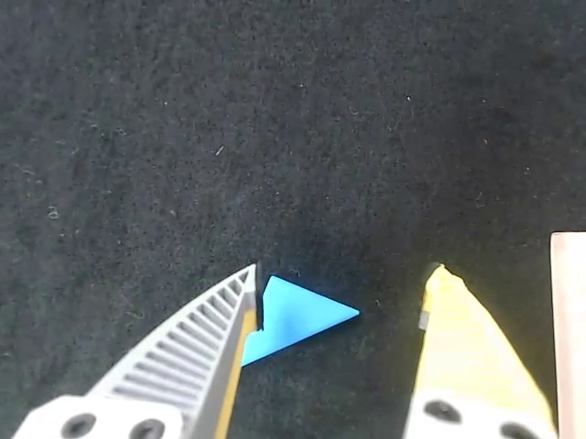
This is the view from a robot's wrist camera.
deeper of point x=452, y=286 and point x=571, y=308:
point x=571, y=308
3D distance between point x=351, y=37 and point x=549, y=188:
9.8 centimetres
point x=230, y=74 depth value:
15.9 centimetres
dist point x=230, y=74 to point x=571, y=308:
15.7 centimetres
